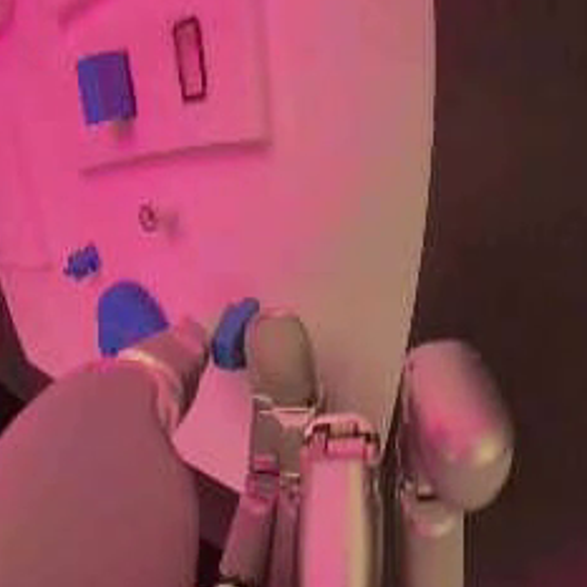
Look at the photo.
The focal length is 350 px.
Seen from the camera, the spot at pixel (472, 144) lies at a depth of 9.8cm.
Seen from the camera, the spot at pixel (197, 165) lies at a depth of 13.8cm.
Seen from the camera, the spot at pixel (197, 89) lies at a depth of 11.8cm.
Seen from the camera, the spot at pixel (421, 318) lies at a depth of 12.2cm.
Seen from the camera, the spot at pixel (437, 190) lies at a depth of 10.7cm.
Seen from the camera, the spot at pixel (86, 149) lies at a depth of 15.3cm.
